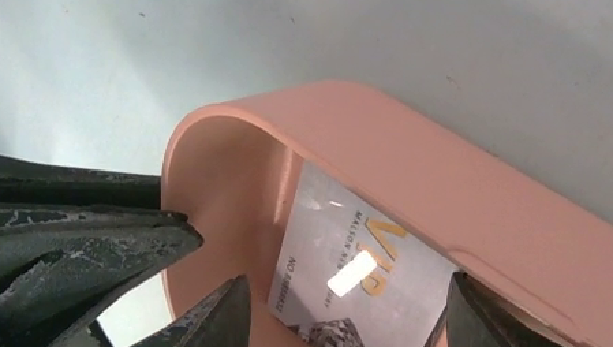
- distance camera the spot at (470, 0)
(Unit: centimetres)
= 12.7
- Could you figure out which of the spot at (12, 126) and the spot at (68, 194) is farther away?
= spot at (12, 126)
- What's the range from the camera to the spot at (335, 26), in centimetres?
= 15.7
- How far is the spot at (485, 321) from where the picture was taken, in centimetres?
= 10.7
